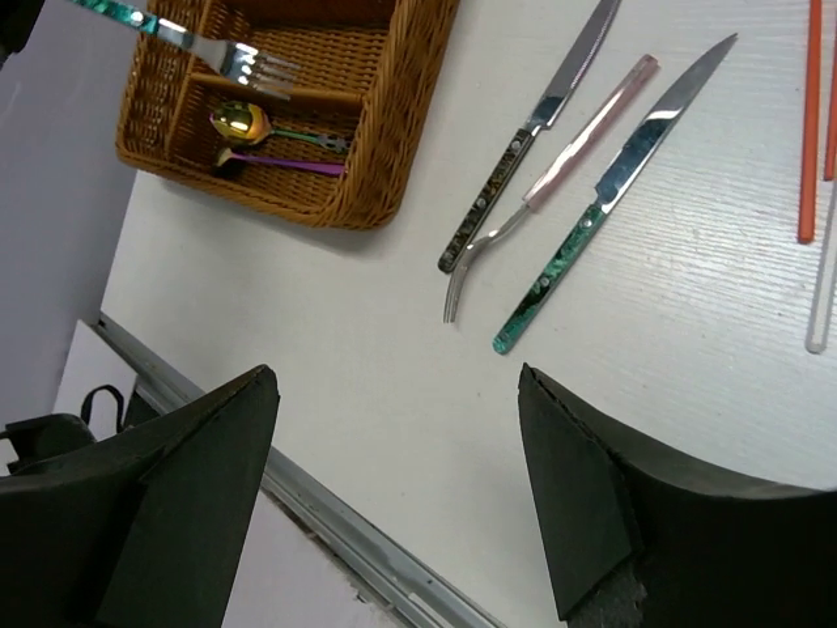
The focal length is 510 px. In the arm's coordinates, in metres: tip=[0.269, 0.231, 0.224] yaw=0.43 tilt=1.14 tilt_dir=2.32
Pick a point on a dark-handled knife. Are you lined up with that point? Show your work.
Dark-handled knife: pixel (570, 72)
Going straight down, the gripper lands at: (598, 393)
Gap right in the image ≈ -0.005 m
Gap up in the image ≈ 0.216 m
Image right, in the arm's axes = (cos(yaw), sin(yaw)) = (cos(0.43), sin(0.43)) = (0.909, 0.417)
Image up, in the arm's axes = (-sin(yaw), cos(yaw)) = (-0.417, 0.909)
Move = gap right × image right + gap up × image up = -0.005 × (0.909, 0.417) + 0.216 × (-0.417, 0.909) = (-0.095, 0.194) m
New position = tip + move = (0.269, 0.231) + (-0.095, 0.194) = (0.174, 0.425) m
Length of the move = √((-0.095)² + 0.194²) = 0.216 m
Lined up (within 0.02 m)? 0.216 ≥ 0.02, so no
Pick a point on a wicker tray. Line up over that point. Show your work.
Wicker tray: pixel (368, 52)
Going straight down, the gripper lands at: (598, 393)
Gap right in the image ≈ -0.179 m
Gap up in the image ≈ 0.296 m
Image right, in the arm's axes = (cos(yaw), sin(yaw)) = (cos(0.43), sin(0.43)) = (0.909, 0.417)
Image up, in the arm's axes = (-sin(yaw), cos(yaw)) = (-0.417, 0.909)
Move = gap right × image right + gap up × image up = -0.179 × (0.909, 0.417) + 0.296 × (-0.417, 0.909) = (-0.286, 0.194) m
New position = tip + move = (0.269, 0.231) + (-0.286, 0.194) = (-0.017, 0.425) m
Length of the move = √((-0.286)² + 0.194²) = 0.346 m
Already lined up (within 0.02 m)? 0.346 ≥ 0.02, so no
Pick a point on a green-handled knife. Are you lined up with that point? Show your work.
Green-handled knife: pixel (623, 170)
Going straight down, the gripper lands at: (598, 393)
Gap right in the image ≈ 0.024 m
Gap up in the image ≈ 0.139 m
Image right, in the arm's axes = (cos(yaw), sin(yaw)) = (cos(0.43), sin(0.43)) = (0.909, 0.417)
Image up, in the arm's axes = (-sin(yaw), cos(yaw)) = (-0.417, 0.909)
Move = gap right × image right + gap up × image up = 0.024 × (0.909, 0.417) + 0.139 × (-0.417, 0.909) = (-0.036, 0.136) m
New position = tip + move = (0.269, 0.231) + (-0.036, 0.136) = (0.233, 0.367) m
Length of the move = √((-0.036)² + 0.136²) = 0.141 m
Lined up (within 0.02 m)? 0.141 ≥ 0.02, so no
